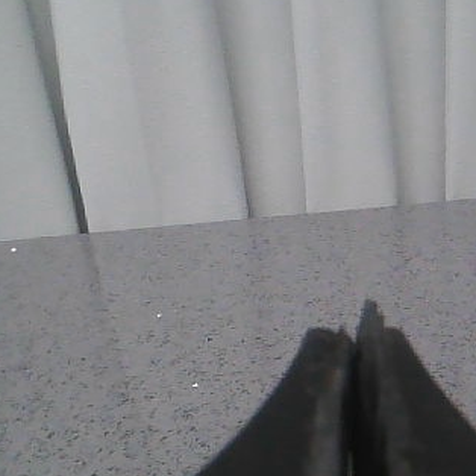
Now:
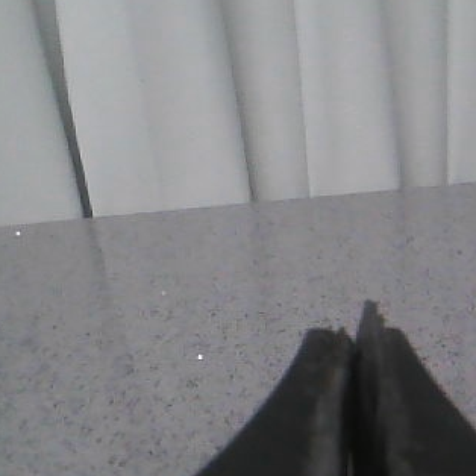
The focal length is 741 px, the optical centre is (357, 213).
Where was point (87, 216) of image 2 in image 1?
[82, 231]
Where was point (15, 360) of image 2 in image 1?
[9, 387]
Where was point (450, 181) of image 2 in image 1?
[448, 198]
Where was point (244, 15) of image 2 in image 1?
[242, 31]
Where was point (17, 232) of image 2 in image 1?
[12, 249]
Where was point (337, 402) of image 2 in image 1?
on the gripper
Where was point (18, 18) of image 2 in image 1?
[14, 34]
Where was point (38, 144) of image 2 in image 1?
[33, 160]
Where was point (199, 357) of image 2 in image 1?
[195, 385]
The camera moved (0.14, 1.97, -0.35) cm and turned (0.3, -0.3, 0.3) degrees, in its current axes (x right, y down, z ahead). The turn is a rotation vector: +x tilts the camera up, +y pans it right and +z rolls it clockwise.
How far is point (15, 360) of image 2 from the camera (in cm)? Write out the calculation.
Same point in image 1: (9, 387)
Lens distortion: small
With the camera's turn undone = (9, 387) rotated by (-0.3, 0.3, -0.3) degrees = (14, 392)
Disparity in y = 392 - 360 = 32 px
Pixels from centre = 392 - 213 = 179 px
Depth = (focal length · move down - pixels from centre · move ahead) / disparity = (741 · 1.97 - 179 · (-0.35)) / 32 = (1459.77 - (-62.65)) / 32 = 1522.42 / 32 = 47.6 cm
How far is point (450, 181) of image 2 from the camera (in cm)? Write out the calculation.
Same point in image 1: (448, 198)
Lens distortion: small
With the camera's turn undone = (448, 198) rotated by (-0.3, 0.3, -0.3) degrees = (452, 201)
Disparity in y = 201 - 181 = 20 px
Pixels from centre = 201 - 213 = -12 px
Depth = (focal length · move down - pixels from centre · move ahead) / disparity = (741 · 1.97 - (-12) · (-0.35)) / 20 = (1459.77 - 4.2) / 20 = 1455.57 / 20 = 72.8 cm
